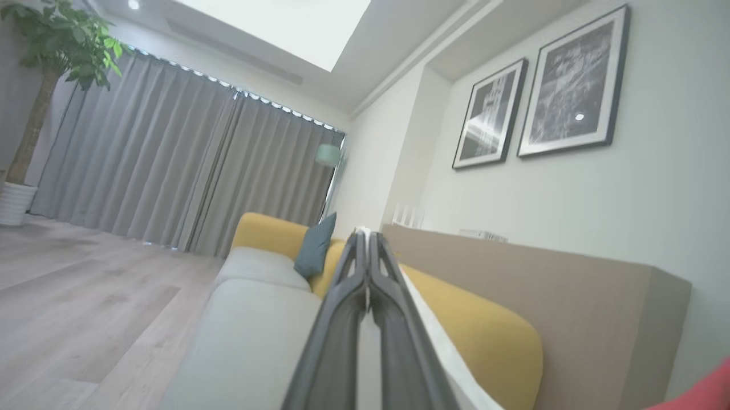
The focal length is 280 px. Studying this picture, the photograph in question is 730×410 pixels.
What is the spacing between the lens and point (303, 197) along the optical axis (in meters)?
3.758

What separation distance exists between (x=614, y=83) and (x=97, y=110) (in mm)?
4370

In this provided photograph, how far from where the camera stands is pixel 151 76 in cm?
308.2

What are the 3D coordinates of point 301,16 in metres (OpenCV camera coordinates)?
(-0.528, -1.682, 2.273)

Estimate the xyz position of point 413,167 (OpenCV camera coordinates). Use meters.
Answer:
(0.367, -0.383, 2.119)

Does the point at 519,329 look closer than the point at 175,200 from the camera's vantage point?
Yes

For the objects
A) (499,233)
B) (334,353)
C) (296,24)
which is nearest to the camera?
(334,353)

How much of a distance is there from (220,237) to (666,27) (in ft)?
12.772

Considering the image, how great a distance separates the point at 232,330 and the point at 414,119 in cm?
184.4

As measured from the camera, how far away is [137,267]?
7.222ft

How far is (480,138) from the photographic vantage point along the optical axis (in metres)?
1.684

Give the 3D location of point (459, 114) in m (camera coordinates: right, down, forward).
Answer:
(0.683, -0.749, 2.003)

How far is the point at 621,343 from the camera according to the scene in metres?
0.643

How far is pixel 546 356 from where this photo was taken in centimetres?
78.5

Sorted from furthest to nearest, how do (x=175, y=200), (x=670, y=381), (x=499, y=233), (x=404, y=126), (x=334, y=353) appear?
(x=175, y=200) > (x=404, y=126) > (x=499, y=233) > (x=670, y=381) > (x=334, y=353)

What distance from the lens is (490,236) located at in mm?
1207

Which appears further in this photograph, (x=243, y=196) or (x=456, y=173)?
(x=243, y=196)

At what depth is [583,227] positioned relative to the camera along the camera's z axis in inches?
41.01

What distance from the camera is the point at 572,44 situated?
1.269 m

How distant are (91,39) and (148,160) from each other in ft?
4.086

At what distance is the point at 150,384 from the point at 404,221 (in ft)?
5.215

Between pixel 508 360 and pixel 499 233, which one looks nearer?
pixel 508 360

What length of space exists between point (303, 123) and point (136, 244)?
238.3 centimetres
